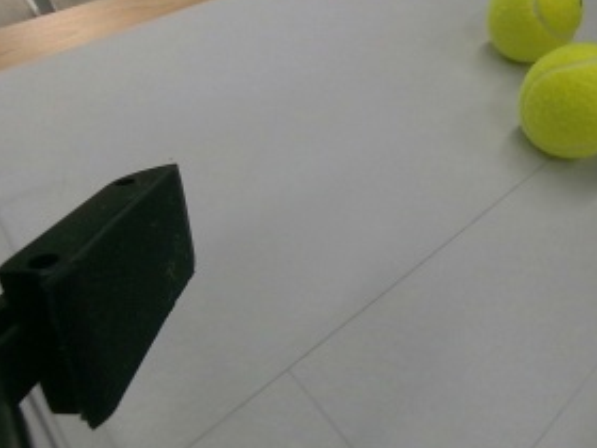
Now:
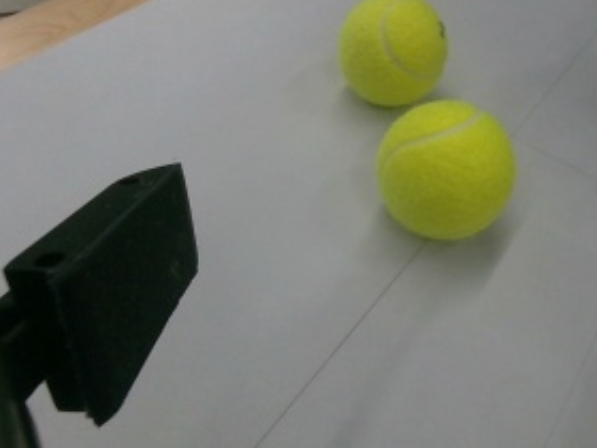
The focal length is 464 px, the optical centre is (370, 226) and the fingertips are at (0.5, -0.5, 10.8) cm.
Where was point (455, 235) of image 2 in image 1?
[578, 152]
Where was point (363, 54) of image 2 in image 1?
[513, 10]
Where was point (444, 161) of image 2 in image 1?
[586, 81]
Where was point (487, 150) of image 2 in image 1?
out of view
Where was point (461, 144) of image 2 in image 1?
out of view
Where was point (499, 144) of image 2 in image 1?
out of view
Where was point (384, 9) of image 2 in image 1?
out of view
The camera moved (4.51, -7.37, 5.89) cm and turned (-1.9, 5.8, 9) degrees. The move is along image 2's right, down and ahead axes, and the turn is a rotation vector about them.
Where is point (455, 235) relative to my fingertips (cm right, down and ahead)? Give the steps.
Same point in image 1: (578, 152)
Lens distortion: small
Corrected for the turn = (578, 152) rotated by (1.9, -5.8, -9) degrees = (511, 112)
Disparity in y = 112 - 235 = -123 px
Pixels from centre = 112 - 226 = -114 px
Depth = (focal length × move down - pixels from centre × move ahead) / disparity = (464 × (-7.37) - (-114) × 5.89) / (-123) = (-3419.68 - (-671.46)) / (-123) = -2748.22 / (-123) = 22.3 cm
Right of the camera = (x - centre x) × depth / focal length = (455 - 370) × 22.3 / 464 = 4.1 cm
Down from the camera = (y - centre y) × depth / focal length = (235 - 226) × 22.3 / 464 = 0.4 cm
Offset = (right, down, depth) - fingertips = (4.1, 0.4, 22.3) - (0.5, -0.5, 10.8) = (3.6, 0.9, 11.5) cm
If I closed now, would that point be between the fingertips? no
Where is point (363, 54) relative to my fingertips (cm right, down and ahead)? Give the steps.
Same point in image 1: (513, 10)
Lens distortion: small
Corrected for the turn = (513, 10) rotated by (1.9, -5.8, -9) degrees = (429, -20)
Disparity in y = -20 - 54 = -74 px
Pixels from centre = -20 - 226 = -246 px
Depth = (focal length × move down - pixels from centre × move ahead) / disparity = (464 × (-7.37) - (-246) × 5.89) / (-74) = (-3419.68 - (-1448.94)) / (-74) = -1970.74 / (-74) = 26.6 cm
Right of the camera = (x - centre x) × depth / focal length = (363 - 370) × 26.6 / 464 = -0.4 cm
Down from the camera = (y - centre y) × depth / focal length = (54 - 226) × 26.6 / 464 = -9.9 cm
Offset = (right, down, depth) - fingertips = (-0.4, -9.9, 26.6) - (0.5, -0.5, 10.8) = (-0.9, -9.4, 15.8) cm
If I closed now, would that point be between the fingertips? no
